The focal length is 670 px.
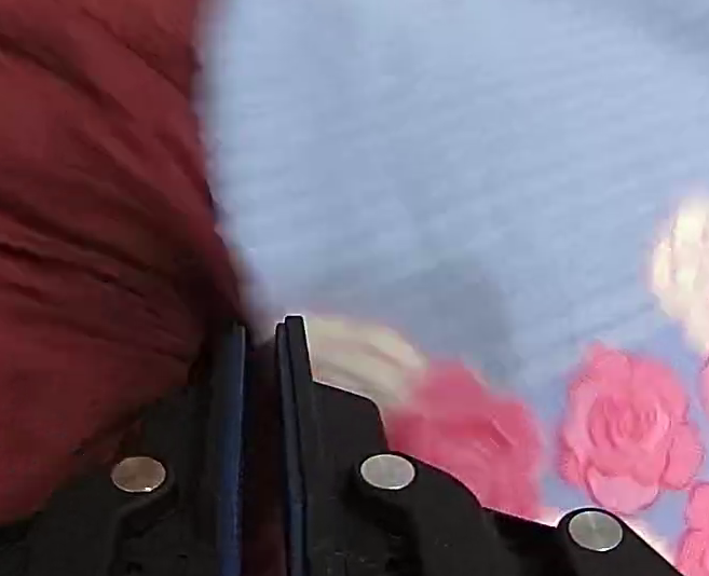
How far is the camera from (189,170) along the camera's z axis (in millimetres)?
121

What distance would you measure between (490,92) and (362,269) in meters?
0.046

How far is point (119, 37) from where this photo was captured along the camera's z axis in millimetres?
128

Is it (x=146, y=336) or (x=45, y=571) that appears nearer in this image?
(x=45, y=571)

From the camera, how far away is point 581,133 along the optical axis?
12.7 cm

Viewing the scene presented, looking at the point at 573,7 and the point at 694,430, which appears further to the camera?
the point at 573,7

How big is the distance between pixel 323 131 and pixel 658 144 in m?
0.070

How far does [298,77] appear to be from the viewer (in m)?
0.127

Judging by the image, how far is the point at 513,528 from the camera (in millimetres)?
80

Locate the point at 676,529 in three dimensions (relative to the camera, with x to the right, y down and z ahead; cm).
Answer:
(5.7, 4.4, 10.3)

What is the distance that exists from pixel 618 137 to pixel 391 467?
84 mm

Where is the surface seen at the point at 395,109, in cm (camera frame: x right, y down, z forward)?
(0.8, -3.4, 12.7)

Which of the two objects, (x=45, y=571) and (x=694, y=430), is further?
(x=694, y=430)

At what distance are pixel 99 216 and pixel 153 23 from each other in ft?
0.148

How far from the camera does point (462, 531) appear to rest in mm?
74

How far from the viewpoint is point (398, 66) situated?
130 millimetres

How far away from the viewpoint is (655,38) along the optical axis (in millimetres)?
135

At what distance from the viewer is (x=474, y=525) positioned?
0.075 meters

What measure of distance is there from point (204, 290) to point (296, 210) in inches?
0.85

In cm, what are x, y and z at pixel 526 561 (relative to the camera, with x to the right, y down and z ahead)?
(2.2, 3.4, 7.7)

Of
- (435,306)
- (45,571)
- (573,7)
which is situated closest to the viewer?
(45,571)

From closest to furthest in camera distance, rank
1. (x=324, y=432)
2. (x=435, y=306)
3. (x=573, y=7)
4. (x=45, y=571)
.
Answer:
(x=45, y=571) → (x=324, y=432) → (x=435, y=306) → (x=573, y=7)

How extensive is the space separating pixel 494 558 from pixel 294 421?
1.40 inches
